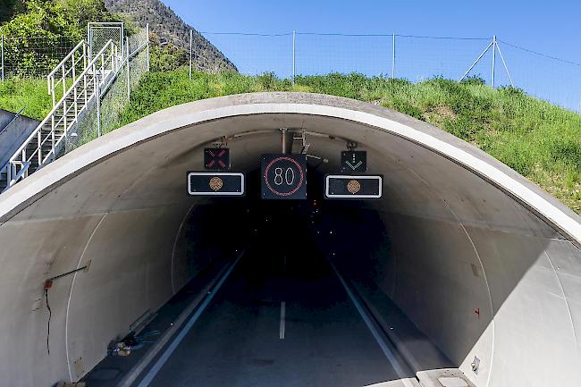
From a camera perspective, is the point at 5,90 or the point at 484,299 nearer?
the point at 484,299

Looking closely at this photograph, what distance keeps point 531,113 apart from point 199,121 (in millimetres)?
18814

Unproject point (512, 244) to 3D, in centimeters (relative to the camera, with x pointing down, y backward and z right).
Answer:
(65, -657, 283)

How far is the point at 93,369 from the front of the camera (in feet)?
28.2

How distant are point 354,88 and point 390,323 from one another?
14.5 metres

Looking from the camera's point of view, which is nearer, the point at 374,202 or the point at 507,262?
the point at 507,262

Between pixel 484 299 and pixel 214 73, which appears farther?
pixel 214 73

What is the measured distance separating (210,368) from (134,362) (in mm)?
1356

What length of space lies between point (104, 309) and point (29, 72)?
24.3 metres

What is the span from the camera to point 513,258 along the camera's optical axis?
6.66 metres

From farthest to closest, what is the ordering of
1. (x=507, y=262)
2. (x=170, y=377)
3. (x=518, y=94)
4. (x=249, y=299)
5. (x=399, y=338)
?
1. (x=518, y=94)
2. (x=249, y=299)
3. (x=399, y=338)
4. (x=170, y=377)
5. (x=507, y=262)

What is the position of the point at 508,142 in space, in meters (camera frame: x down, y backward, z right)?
(-1.83, -18.55, 7.83)

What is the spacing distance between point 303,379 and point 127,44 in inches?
669

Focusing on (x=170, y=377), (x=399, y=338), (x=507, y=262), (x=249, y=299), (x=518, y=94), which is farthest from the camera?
(x=518, y=94)

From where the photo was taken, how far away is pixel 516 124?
2000 centimetres

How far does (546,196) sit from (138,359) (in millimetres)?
7437

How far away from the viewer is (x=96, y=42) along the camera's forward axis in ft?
82.9

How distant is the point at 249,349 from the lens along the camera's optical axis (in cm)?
1060

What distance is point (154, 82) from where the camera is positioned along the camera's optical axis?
2436 centimetres

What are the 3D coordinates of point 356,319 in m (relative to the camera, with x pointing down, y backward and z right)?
(3.19, -13.06, 1.67)

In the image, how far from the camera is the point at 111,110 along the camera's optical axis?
769 inches

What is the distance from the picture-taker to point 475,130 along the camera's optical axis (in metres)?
19.7

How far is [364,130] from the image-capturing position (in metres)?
6.75
